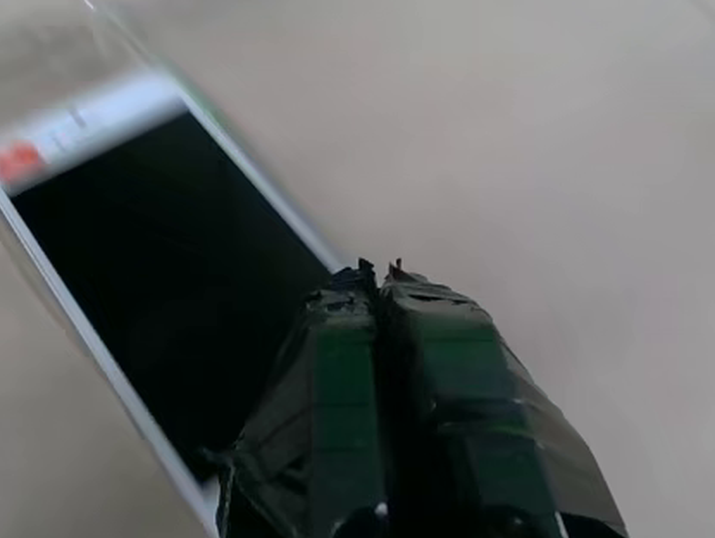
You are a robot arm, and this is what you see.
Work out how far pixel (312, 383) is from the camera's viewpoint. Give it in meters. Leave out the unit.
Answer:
0.066
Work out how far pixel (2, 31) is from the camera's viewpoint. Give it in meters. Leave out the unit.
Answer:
0.170
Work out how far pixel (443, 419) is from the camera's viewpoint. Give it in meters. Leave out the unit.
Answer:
0.062
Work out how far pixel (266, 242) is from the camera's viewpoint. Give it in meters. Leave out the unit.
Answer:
0.159
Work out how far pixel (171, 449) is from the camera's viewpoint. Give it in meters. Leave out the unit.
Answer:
0.133
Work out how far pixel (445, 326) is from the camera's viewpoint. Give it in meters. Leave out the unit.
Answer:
0.073
